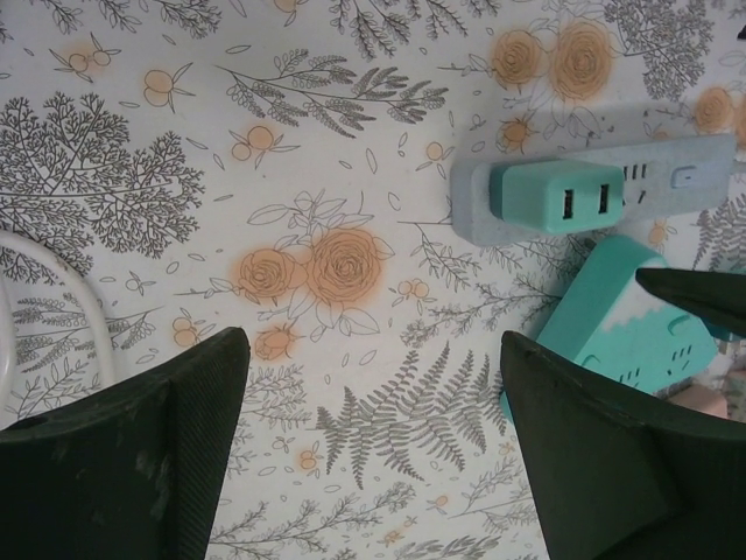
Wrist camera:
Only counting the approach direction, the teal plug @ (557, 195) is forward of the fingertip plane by 7 centimeters.
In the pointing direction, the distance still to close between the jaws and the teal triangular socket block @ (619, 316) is 7 centimeters.
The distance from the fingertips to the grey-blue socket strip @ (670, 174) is 22 centimeters.
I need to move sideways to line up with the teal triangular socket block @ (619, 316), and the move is 14 centimeters right.
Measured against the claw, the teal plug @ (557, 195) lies right.
